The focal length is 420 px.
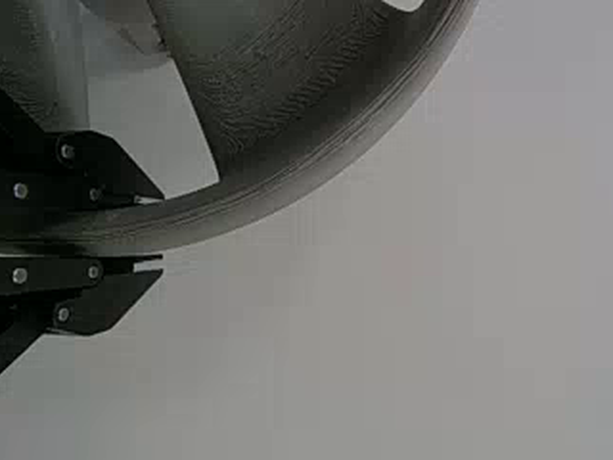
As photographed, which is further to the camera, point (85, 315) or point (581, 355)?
point (581, 355)

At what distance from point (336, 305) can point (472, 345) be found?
0.084 meters

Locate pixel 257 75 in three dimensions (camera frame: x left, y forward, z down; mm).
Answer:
(16, 140, -52)

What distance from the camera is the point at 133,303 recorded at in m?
0.133

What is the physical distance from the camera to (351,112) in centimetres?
11.6

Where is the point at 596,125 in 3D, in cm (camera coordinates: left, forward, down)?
(-18.6, 25.3, -6.7)

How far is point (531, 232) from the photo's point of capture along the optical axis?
0.244m

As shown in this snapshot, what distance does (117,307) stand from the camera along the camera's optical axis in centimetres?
12.8

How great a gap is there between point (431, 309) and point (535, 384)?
0.076 metres

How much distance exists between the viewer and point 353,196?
245 mm

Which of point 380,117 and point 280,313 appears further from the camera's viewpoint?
point 280,313

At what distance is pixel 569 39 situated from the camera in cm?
26.0

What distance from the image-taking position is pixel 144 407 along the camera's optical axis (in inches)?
9.05

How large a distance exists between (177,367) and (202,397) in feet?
0.072

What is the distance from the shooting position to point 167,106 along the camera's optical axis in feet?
0.822

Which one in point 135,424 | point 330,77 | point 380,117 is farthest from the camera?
point 135,424

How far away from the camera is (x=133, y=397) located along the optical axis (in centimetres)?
23.0

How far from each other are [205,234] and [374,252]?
13.8 centimetres

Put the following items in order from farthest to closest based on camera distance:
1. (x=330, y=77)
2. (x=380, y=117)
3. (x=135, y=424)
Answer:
(x=135, y=424), (x=330, y=77), (x=380, y=117)

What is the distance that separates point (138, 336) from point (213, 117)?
148 millimetres

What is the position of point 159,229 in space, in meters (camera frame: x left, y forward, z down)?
(0.040, 0.117, 0.000)

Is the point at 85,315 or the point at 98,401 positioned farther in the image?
the point at 98,401

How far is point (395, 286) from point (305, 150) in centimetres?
14.6
